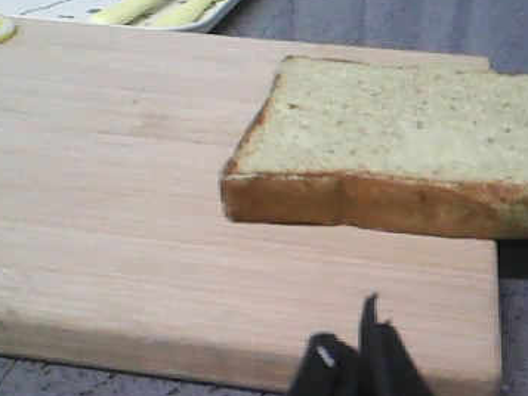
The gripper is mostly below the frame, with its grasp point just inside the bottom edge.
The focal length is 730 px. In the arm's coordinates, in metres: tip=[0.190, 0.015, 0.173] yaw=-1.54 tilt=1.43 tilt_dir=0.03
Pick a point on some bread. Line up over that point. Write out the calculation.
Bread: at (428, 147)
Where the gripper would land: below the image
Offset right in the image ≈ 0.028 m
Offset up in the image ≈ 0.148 m
Image right, in the arm's axes = (cos(yaw), sin(yaw)) = (cos(-1.54), sin(-1.54)) = (0.031, -1.000)
Image up, in the arm's axes = (-sin(yaw), cos(yaw)) = (1.000, 0.031)
Move = offset right * image right + offset up * image up = 0.028 * (0.031, -1.000) + 0.148 * (1.000, 0.031) = (0.149, -0.023) m
Goal = tip + move = (0.190, 0.015) + (0.149, -0.023) = (0.339, -0.008) m
Distance to move = sqrt(0.149^2 + (-0.023)^2) = 0.151 m
Lined up before the move (within 0.02 m)? 0.151 >= 0.02, so no
